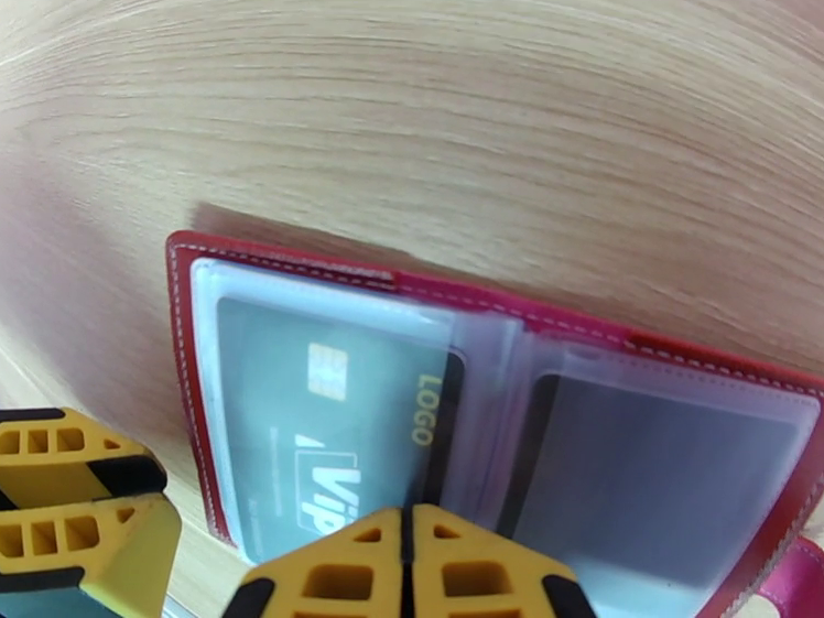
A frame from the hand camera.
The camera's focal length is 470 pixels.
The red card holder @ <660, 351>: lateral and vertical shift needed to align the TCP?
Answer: 4.0 cm right and 4.5 cm up
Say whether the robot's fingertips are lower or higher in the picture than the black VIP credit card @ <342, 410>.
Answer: lower
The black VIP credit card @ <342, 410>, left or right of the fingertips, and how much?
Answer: 1.5 cm left
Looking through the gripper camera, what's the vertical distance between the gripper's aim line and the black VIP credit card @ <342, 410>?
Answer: 2.3 cm up
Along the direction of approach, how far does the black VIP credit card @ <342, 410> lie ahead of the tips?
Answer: 1.3 cm
